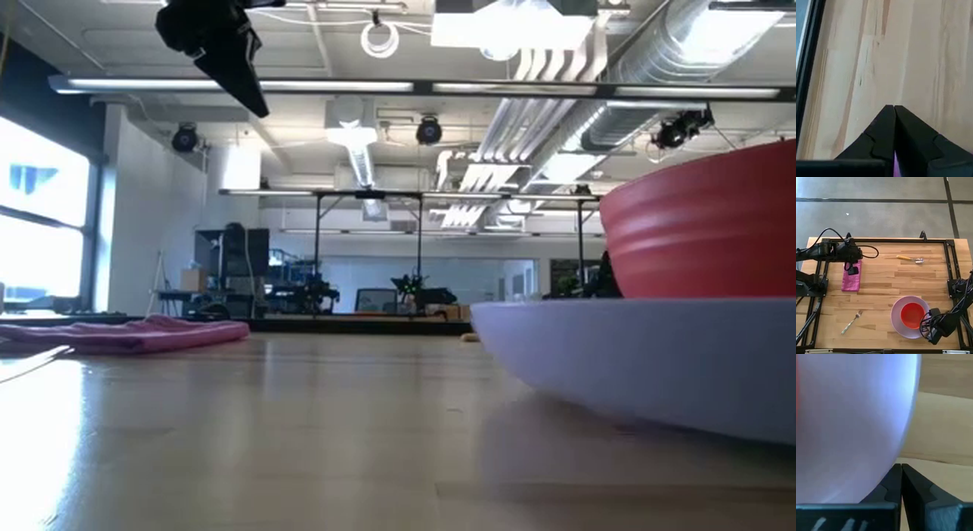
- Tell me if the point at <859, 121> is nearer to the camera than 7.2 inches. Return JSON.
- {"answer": false}
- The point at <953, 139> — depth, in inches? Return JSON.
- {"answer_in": 12.6}
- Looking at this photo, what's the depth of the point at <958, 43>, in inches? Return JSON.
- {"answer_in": 13.2}
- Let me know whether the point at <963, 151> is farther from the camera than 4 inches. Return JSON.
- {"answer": false}
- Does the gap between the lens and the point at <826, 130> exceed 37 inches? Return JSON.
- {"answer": false}
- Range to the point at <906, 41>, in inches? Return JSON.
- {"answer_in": 14.4}
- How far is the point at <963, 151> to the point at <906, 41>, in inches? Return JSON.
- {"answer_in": 12.4}
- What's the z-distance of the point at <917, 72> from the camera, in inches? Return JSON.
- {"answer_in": 13.8}
